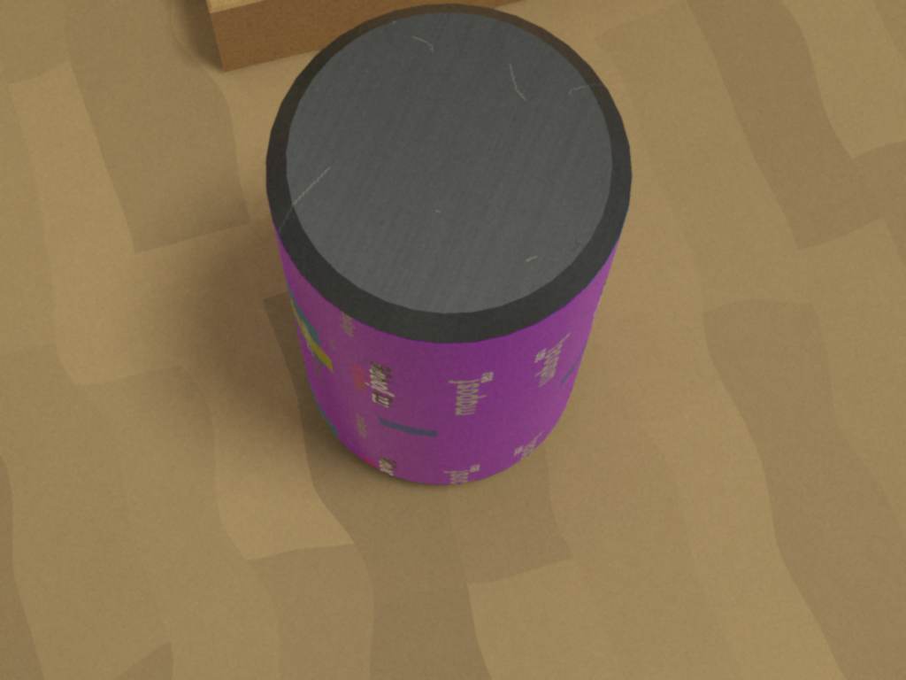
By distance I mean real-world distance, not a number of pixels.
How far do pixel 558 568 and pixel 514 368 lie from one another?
0.097 meters

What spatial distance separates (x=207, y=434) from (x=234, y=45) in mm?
99

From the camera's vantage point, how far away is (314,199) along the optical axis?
29.6 cm

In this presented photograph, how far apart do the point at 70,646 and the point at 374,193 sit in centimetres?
15.6

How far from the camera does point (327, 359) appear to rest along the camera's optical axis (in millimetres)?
338

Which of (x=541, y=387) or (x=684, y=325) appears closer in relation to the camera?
(x=541, y=387)

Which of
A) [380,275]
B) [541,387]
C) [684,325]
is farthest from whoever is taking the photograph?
[684,325]

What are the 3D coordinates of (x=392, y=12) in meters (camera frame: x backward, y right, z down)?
(-0.312, -0.011, -0.060)

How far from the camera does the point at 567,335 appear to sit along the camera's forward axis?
0.320 metres

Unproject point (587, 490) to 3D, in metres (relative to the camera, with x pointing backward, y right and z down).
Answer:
(-0.406, 0.033, 0.036)

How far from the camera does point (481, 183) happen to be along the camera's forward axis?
0.978 ft

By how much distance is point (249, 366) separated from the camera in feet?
1.359

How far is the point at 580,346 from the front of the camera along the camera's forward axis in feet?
1.139

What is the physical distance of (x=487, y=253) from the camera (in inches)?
11.58

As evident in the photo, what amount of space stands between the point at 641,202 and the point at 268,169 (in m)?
0.151

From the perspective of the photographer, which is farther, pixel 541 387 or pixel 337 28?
pixel 337 28

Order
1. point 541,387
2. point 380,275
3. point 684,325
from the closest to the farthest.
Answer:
point 380,275 → point 541,387 → point 684,325

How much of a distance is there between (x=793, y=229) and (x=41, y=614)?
0.207 m

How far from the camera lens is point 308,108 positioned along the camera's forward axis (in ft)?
0.990

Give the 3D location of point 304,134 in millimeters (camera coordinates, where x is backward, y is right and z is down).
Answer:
(-300, -26, -37)

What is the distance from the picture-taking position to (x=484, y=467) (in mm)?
391

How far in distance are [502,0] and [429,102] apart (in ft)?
0.484
